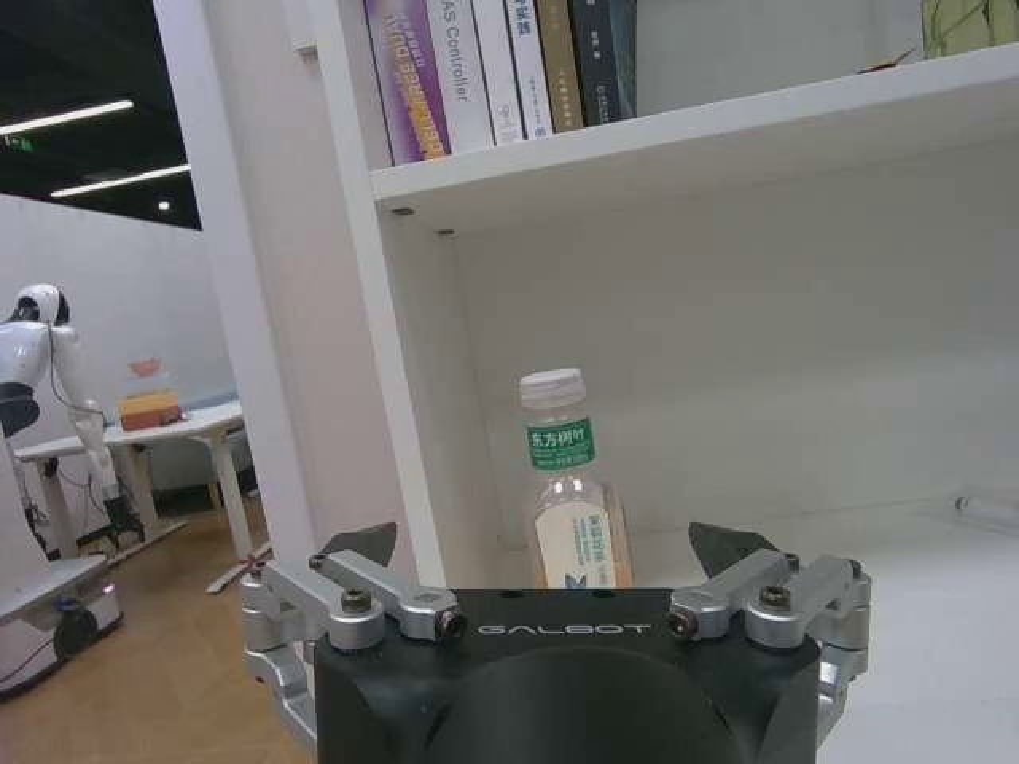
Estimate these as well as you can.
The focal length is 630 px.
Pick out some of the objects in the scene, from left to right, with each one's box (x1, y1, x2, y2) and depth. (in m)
1. orange box: [118, 390, 182, 431], 2.953 m
2. purple book: [365, 0, 449, 164], 0.436 m
3. white book: [427, 0, 494, 154], 0.432 m
4. white book: [473, 0, 525, 145], 0.419 m
5. white book: [505, 0, 554, 138], 0.421 m
6. clear plastic bottle: [519, 369, 632, 589], 0.379 m
7. brown book: [537, 0, 584, 134], 0.417 m
8. black book: [570, 0, 635, 126], 0.411 m

